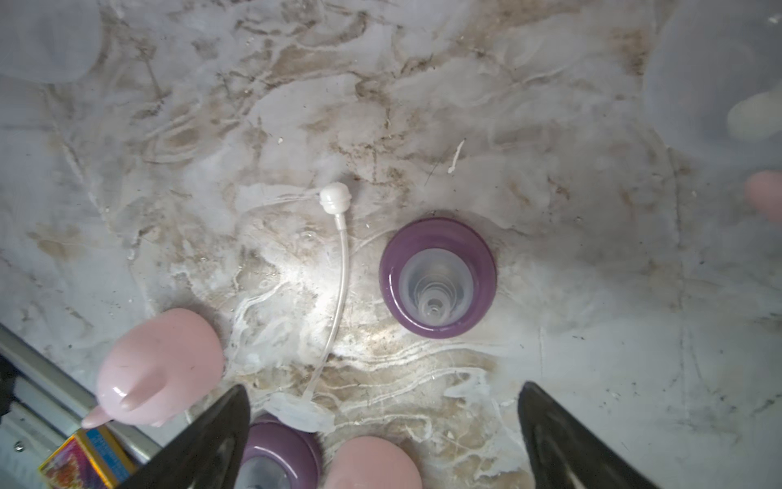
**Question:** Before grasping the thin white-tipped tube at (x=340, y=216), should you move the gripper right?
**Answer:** No

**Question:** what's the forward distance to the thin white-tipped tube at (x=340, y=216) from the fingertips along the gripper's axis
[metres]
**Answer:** 0.097 m

